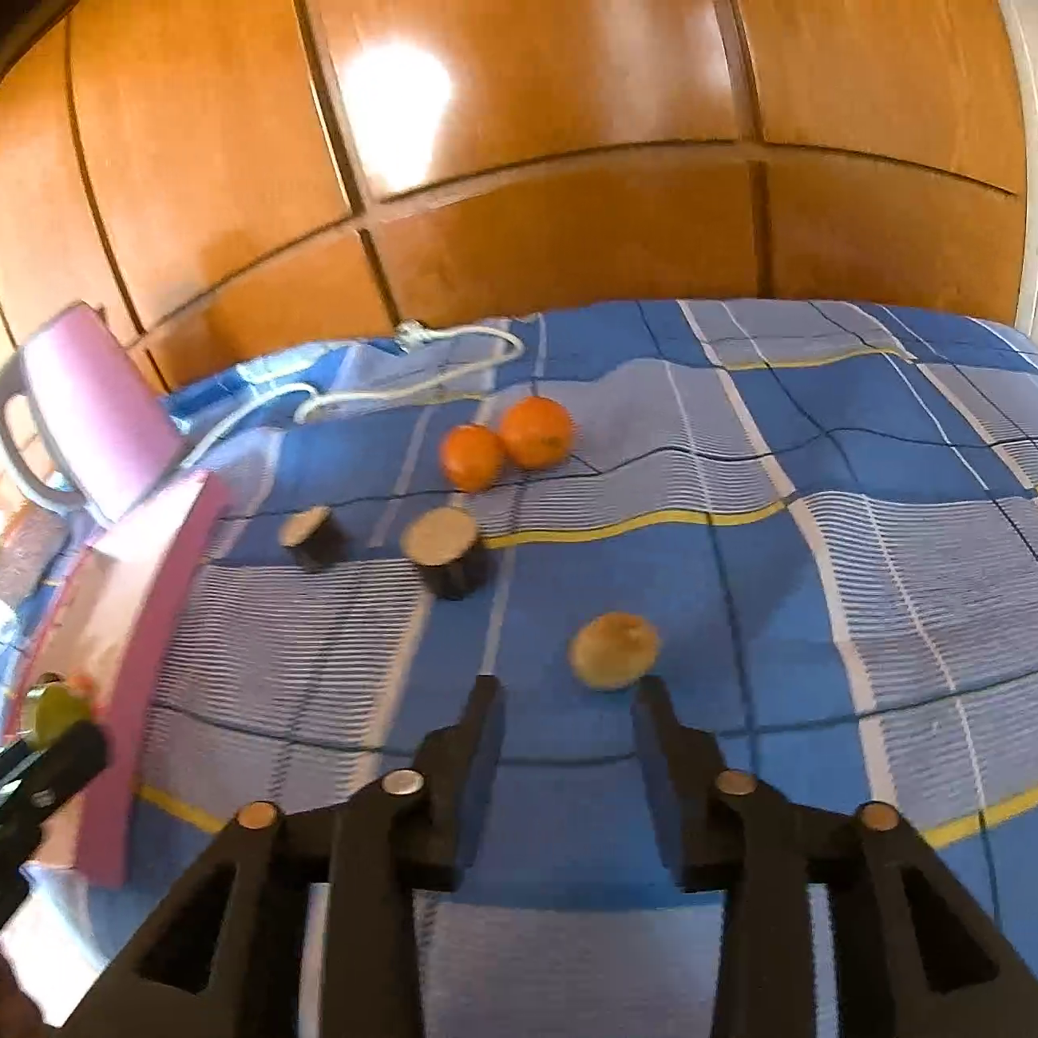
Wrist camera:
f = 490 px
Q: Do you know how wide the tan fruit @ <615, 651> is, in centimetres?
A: 3.1 cm
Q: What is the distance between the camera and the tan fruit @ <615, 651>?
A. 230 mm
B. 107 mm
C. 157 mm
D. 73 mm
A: C. 157 mm
